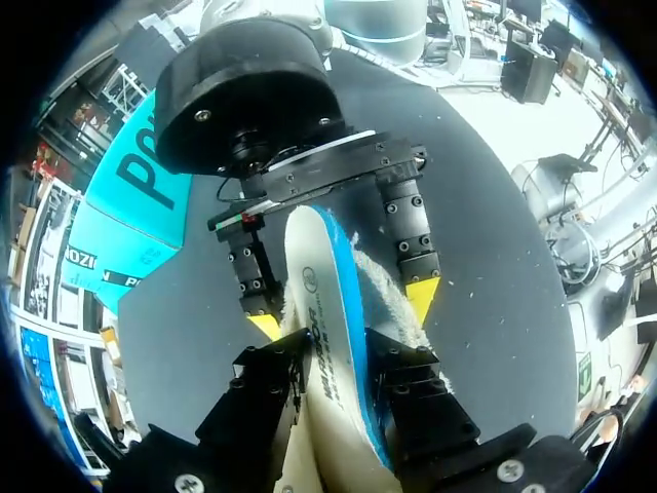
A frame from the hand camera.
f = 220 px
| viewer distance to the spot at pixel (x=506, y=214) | 0.163 m. |
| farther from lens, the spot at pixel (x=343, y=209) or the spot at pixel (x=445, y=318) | The spot at pixel (x=343, y=209). |
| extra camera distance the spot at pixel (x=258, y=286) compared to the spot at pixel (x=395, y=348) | 0.061 m. |
